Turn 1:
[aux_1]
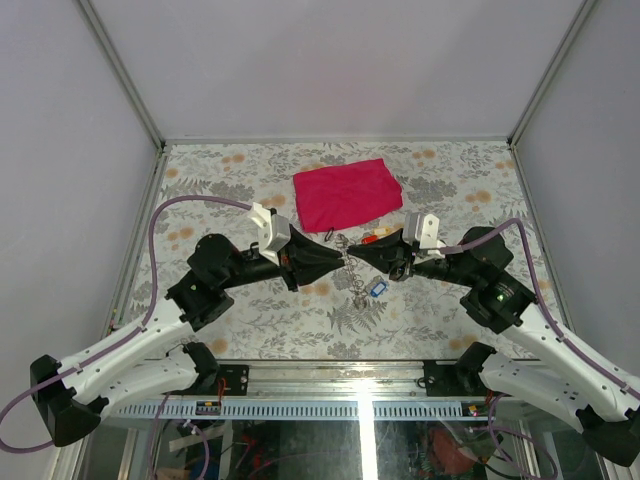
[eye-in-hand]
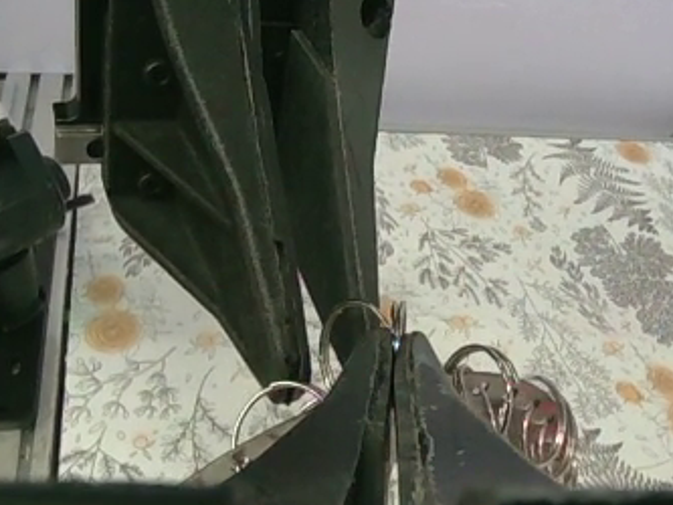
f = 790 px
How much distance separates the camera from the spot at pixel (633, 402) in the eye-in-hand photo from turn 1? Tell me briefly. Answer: 23.9 inches from the camera.
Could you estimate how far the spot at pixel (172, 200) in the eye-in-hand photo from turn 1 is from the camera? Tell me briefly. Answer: Somewhere near 7.9 inches.
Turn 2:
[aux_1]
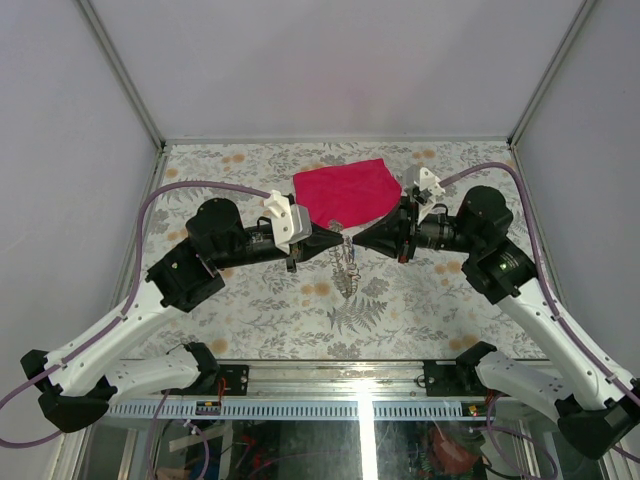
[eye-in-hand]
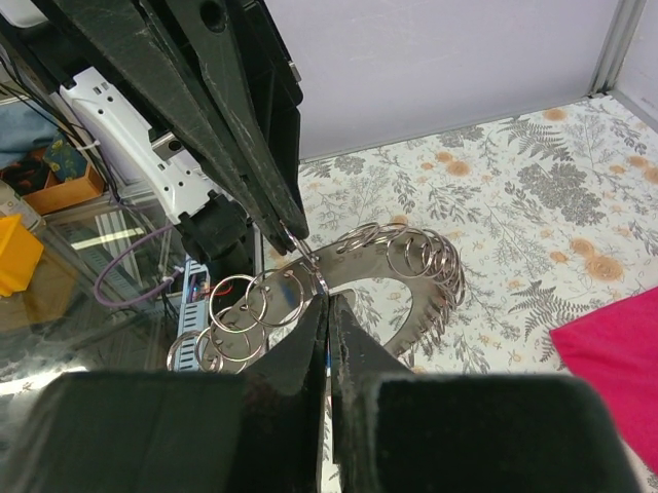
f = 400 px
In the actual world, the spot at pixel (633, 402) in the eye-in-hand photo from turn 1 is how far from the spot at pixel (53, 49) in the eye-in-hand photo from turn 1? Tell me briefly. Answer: Close to 24.3 inches.
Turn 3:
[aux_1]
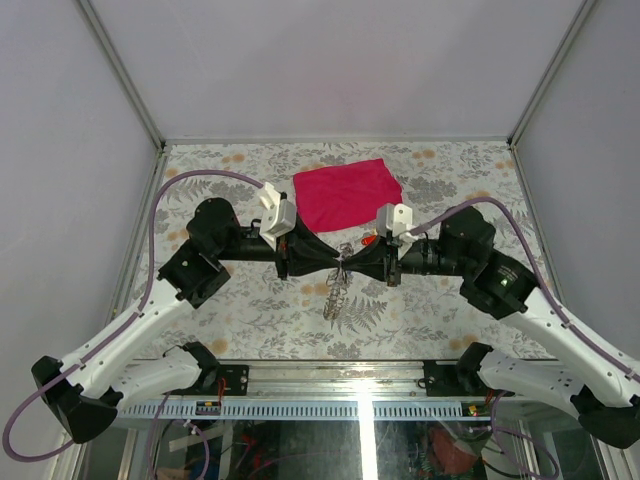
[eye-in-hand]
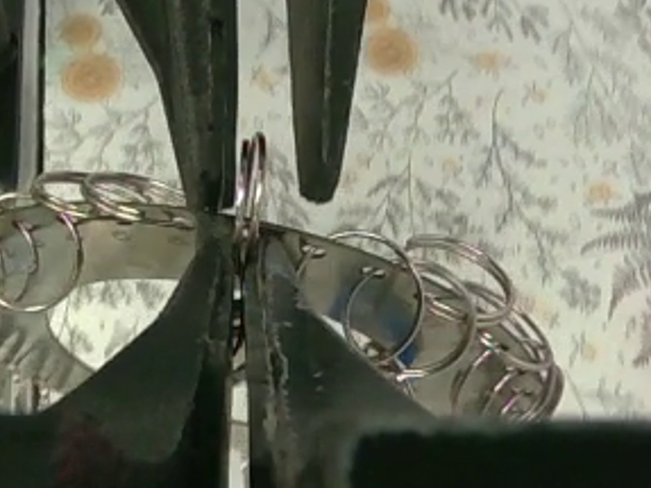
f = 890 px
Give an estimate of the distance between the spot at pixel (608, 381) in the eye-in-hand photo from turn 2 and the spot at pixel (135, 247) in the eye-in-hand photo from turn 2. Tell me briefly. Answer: Approximately 26.6 inches.
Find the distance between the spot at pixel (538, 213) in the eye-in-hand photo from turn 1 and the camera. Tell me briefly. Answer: Roughly 30.0 inches.
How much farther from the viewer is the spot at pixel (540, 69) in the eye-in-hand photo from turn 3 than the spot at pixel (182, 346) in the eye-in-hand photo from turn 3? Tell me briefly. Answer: 20.3 inches behind.
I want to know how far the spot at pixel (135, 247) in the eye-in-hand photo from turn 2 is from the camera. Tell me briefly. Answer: Close to 25.6 inches.
